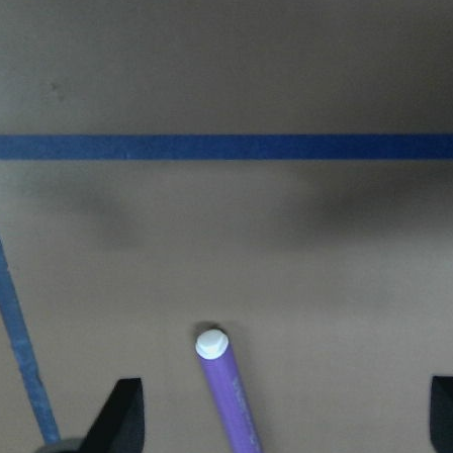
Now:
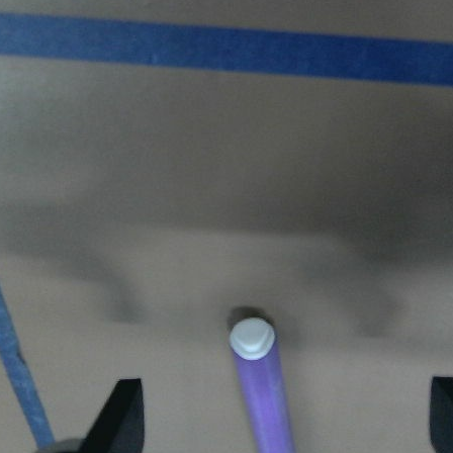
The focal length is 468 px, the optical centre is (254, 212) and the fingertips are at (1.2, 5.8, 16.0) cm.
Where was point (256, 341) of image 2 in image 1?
[214, 344]
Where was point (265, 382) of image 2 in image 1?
[226, 379]
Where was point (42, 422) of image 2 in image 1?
[55, 438]
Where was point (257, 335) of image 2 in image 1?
[214, 340]
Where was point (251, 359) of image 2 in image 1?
[212, 358]
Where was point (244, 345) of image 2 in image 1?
[206, 349]
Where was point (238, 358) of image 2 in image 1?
[203, 359]
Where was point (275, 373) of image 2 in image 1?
[233, 370]
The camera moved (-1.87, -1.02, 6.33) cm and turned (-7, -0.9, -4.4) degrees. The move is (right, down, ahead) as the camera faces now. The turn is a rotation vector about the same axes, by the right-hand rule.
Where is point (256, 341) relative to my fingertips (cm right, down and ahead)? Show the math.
In image 1: (214, 344)
Lens distortion: small
With the camera's turn undone = (214, 344) rotated by (7, 0.9, 4.4) degrees = (215, 281)
Disparity in y = 281 - 341 = -60 px
Pixels from centre = 281 - 212 = 69 px
Depth = (focal length * move down - pixels from centre * move ahead) / disparity = (468 * (-1.02) - 69 * 6.33) / (-60) = (-477.36 - 436.77) / (-60) = -914.13 / (-60) = 15.2 cm
Right of the camera = (x - centre x) * depth / focal length = (256 - 254) * 15.2 / 468 = 0.1 cm
Down from the camera = (y - centre y) * depth / focal length = (341 - 212) * 15.2 / 468 = 4.2 cm
Offset = (right, down, depth) - fingertips = (0.1, 4.2, 15.2) - (1.2, 5.8, 16.0) = (-1.1, -1.6, -0.8) cm
If I closed now, would that point be between the fingertips? maybe
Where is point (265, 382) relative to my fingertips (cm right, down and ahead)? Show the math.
In image 1: (226, 379)
Lens distortion: small
With the camera's turn undone = (226, 379) rotated by (7, 0.9, 4.4) degrees = (224, 315)
Disparity in y = 315 - 382 = -67 px
Pixels from centre = 315 - 212 = 103 px
Depth = (focal length * move down - pixels from centre * move ahead) / disparity = (468 * (-1.02) - 103 * 6.33) / (-67) = (-477.36 - 651.99) / (-67) = -1129.35 / (-67) = 16.9 cm
Right of the camera = (x - centre x) * depth / focal length = (265 - 254) * 16.9 / 468 = 0.4 cm
Down from the camera = (y - centre y) * depth / focal length = (382 - 212) * 16.9 / 468 = 6.1 cm
Offset = (right, down, depth) - fingertips = (0.4, 6.1, 16.9) - (1.2, 5.8, 16.0) = (-0.8, 0.3, 0.9) cm
If I closed now, would that point be between the fingertips? maybe
